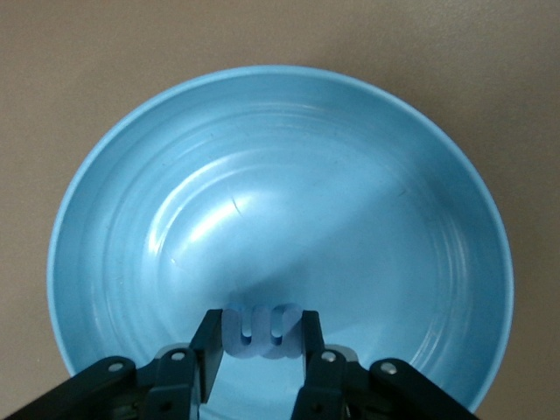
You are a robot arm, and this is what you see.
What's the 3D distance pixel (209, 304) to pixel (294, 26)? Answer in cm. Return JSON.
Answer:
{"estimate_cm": 13.7}
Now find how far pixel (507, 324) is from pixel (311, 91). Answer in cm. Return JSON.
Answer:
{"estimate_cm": 12.4}
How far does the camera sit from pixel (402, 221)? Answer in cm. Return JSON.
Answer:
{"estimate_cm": 15.6}
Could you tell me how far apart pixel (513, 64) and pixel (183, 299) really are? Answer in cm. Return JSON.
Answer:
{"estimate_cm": 18.7}
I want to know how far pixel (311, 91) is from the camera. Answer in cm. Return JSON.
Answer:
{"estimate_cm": 13.4}
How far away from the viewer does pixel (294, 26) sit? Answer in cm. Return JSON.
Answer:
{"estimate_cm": 14.9}
